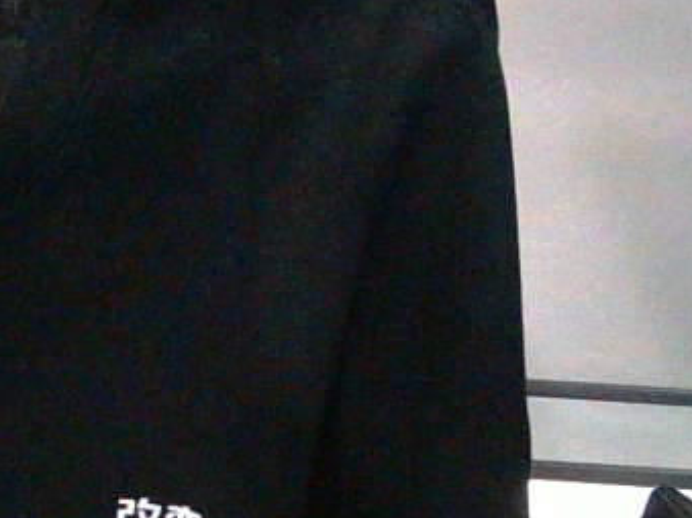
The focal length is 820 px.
- camera-to-black T-shirt at (188, 302) distance: 26.3 cm
- 3D dist point (131, 221) to the black T-shirt at (188, 302): 3.3 cm
- point (311, 376) distance from viewpoint: 27.2 cm
- point (62, 188) depth value: 24.2 cm
- depth to point (468, 178): 25.9 cm
